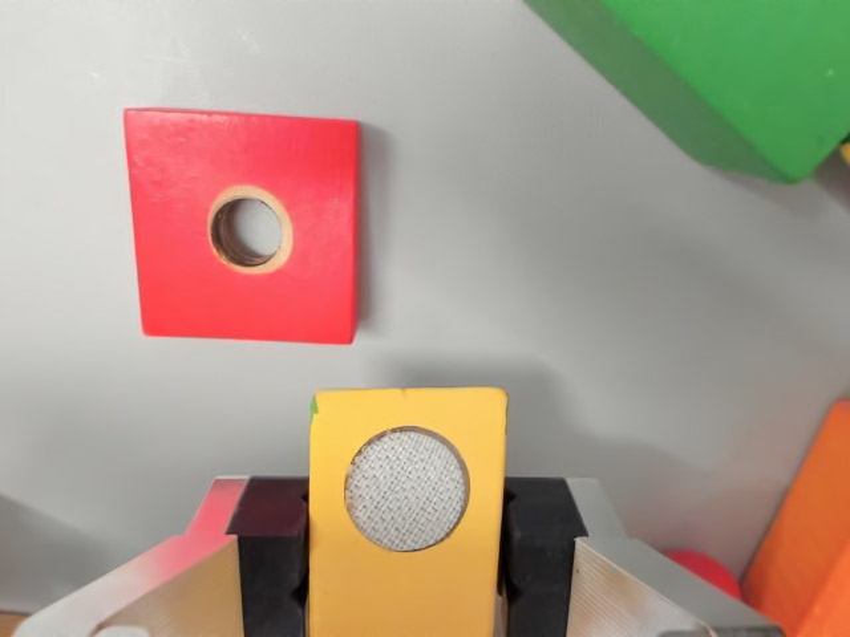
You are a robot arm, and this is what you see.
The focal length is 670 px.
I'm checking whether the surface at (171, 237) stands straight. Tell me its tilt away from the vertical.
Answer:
88°
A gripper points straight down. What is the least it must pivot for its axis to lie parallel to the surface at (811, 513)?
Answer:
1°
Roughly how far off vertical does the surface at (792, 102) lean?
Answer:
86°
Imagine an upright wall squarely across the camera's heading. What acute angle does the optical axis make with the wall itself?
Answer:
17°
